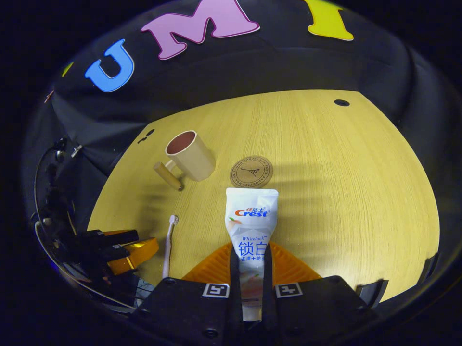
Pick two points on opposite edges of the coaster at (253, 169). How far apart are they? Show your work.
Real size ≈ 8.8 cm
Edges: (231, 171), (272, 171)
Size in pixels = 272 - 231 = 41 px
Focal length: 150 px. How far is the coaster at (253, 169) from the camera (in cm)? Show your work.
Distance from the camera = focal length · real size / size in pixels = 150 · 8.8 / 41 = 32.2 cm
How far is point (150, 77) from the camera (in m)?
0.425
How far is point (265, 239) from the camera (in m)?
0.125
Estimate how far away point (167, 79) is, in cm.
45.7
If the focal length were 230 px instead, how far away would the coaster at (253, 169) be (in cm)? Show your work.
Distance from the camera = focal length · real size / size in pixels = 230 · 8.8 / 41 = 49.4 cm
